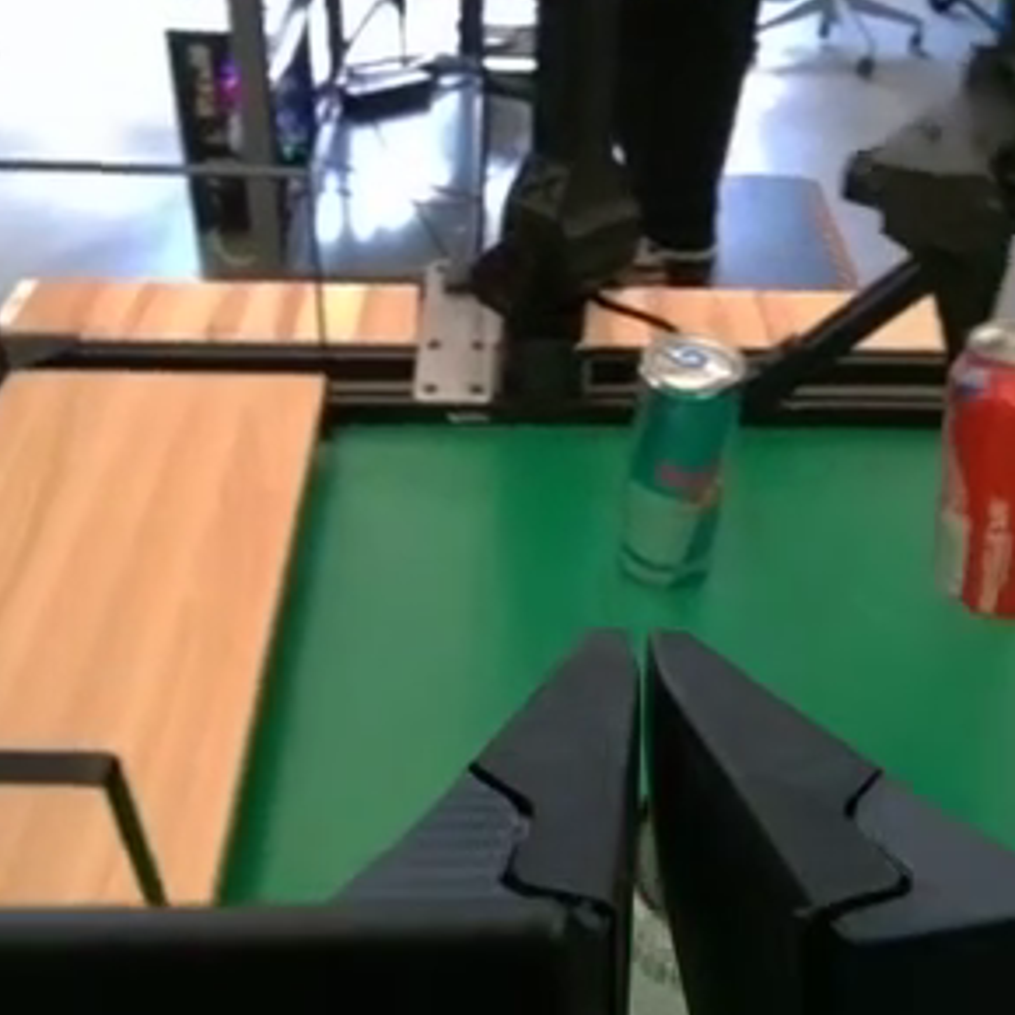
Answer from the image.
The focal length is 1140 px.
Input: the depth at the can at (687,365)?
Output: 58.4 centimeters
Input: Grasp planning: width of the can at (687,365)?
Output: 4.9 centimeters
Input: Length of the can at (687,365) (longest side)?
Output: 13.8 centimeters
